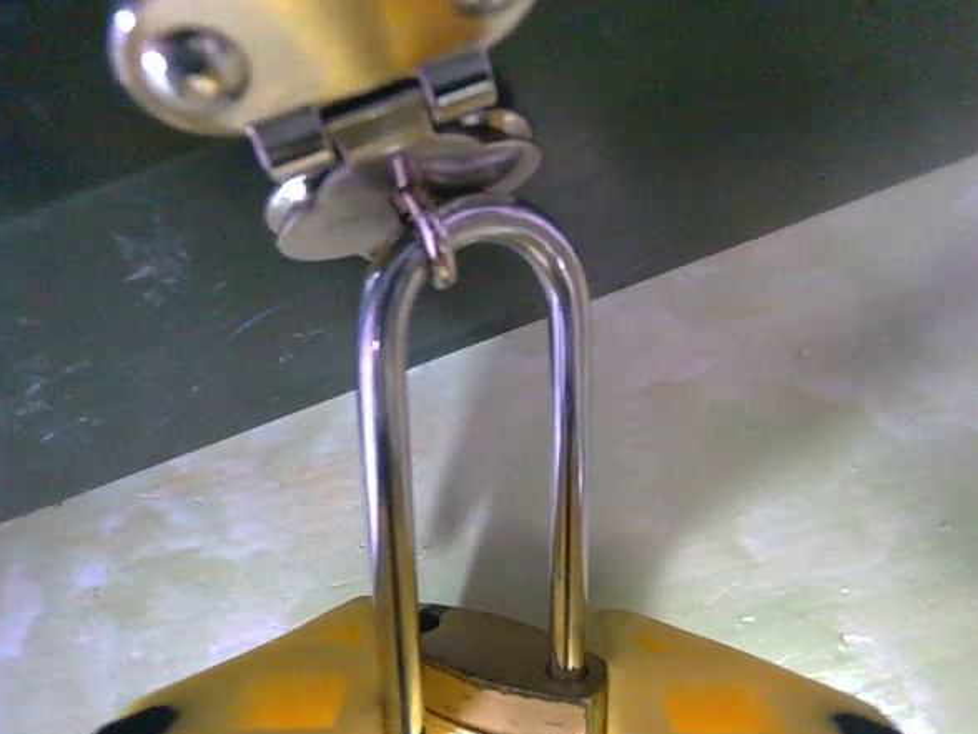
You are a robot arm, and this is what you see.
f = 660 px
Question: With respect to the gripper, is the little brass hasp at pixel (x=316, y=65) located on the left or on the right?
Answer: I'm going with left.

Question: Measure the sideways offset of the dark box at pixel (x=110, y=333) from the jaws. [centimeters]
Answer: Looks like 4.6cm left.

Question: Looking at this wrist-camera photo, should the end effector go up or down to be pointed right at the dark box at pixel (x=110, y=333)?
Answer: The answer is up.

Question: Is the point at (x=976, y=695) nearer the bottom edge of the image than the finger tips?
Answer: Yes.

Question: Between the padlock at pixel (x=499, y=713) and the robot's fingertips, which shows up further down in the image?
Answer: In the image, the padlock at pixel (x=499, y=713) appears further down.

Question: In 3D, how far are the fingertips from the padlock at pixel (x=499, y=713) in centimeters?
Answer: The padlock at pixel (x=499, y=713) is 2.0cm away.

